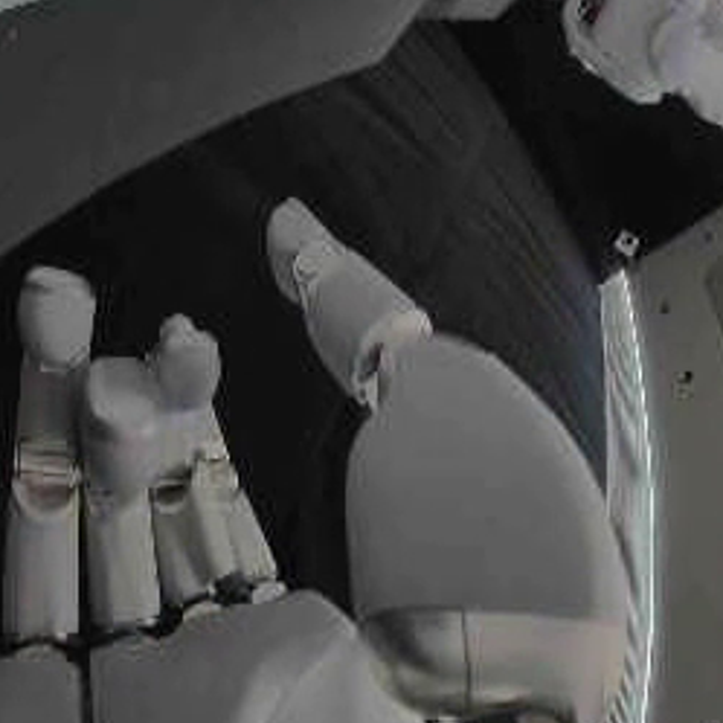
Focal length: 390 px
the surface at 45,129 camera distance:
17.5 centimeters
measured distance the surface at 79,137 to the surface at 15,184:
5.4 centimeters
the surface at 15,184 z distance from camera:
18.0 centimeters
the surface at 79,137 camera depth:
21.1 centimeters
the surface at 21,137 camera distance:
16.1 centimeters
